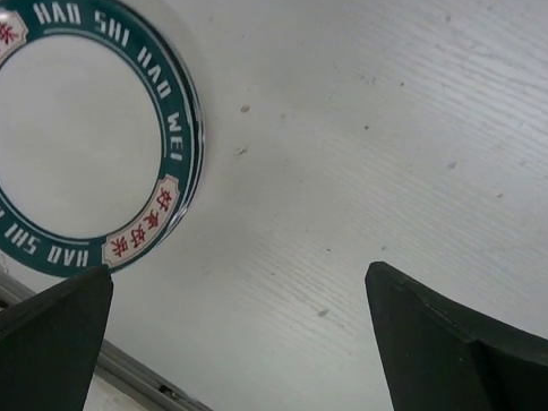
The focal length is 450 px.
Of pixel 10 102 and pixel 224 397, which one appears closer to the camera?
pixel 10 102

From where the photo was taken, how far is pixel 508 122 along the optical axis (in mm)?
257

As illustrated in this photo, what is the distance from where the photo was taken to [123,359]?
1.109 feet

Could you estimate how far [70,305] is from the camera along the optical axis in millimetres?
114

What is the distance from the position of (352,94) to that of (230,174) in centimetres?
9.1

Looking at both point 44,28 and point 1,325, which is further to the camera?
point 44,28

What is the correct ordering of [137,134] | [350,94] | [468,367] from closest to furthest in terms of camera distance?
[468,367]
[350,94]
[137,134]

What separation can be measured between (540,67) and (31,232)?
330mm

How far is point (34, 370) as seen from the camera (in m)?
0.095

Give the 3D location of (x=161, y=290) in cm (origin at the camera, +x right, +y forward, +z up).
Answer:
(-8.2, 31.9, -6.2)

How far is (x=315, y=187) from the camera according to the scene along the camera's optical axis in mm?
284

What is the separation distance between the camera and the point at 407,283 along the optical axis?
0.119 metres

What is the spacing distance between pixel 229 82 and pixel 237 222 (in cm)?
9.0

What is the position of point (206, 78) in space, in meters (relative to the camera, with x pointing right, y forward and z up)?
(-0.043, 0.283, 0.080)

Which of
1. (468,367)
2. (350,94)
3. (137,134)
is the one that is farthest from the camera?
(137,134)

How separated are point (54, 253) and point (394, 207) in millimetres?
226

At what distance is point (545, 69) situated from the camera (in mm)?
249

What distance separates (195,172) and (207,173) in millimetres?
21

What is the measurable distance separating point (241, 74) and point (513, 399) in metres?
0.245

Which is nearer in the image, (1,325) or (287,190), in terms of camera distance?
(1,325)

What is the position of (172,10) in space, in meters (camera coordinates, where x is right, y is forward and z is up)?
(-0.063, 0.278, 0.121)

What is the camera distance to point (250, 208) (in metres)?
0.295

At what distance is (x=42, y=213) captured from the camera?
0.307 m
